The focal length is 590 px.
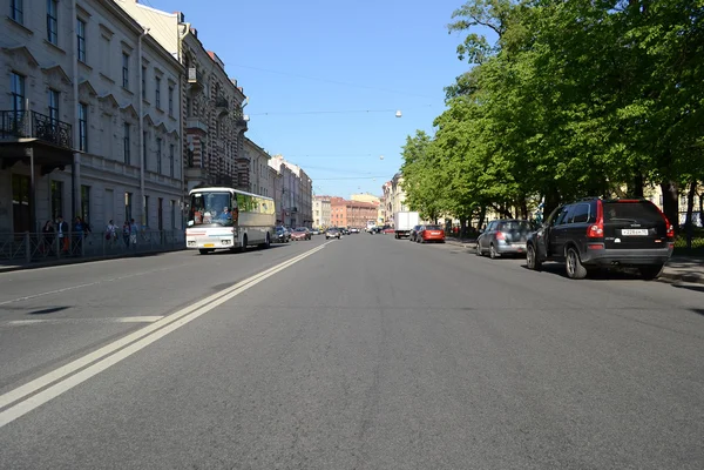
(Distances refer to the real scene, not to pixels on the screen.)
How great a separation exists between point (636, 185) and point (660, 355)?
741 inches

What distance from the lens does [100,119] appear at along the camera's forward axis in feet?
101

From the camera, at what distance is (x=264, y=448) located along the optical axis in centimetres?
341

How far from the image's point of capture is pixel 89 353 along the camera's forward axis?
581cm

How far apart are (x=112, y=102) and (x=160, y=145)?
8.19 m

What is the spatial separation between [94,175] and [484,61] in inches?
911

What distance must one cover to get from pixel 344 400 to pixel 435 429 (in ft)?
2.72

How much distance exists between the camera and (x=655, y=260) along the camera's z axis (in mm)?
12703

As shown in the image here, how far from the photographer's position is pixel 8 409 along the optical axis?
406 cm

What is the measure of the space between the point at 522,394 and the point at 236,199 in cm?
2572

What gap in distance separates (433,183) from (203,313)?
43.9m

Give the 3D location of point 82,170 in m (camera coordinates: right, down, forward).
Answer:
(-13.05, -3.10, 28.78)

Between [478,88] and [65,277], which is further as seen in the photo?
[478,88]

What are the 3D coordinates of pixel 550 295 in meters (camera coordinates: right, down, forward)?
(3.55, 1.08, 10.61)

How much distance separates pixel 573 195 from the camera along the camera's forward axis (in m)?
29.0

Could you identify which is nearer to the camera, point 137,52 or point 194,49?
point 137,52

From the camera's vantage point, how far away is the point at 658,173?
18.6m

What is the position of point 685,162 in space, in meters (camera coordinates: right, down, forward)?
(9.65, -2.09, 17.17)

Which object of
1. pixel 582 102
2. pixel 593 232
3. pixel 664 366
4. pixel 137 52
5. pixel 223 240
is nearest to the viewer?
pixel 664 366

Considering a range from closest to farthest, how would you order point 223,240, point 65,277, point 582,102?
point 65,277, point 582,102, point 223,240

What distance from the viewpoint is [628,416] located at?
3906 millimetres

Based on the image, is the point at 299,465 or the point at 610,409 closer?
the point at 299,465

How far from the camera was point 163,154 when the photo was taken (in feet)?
134
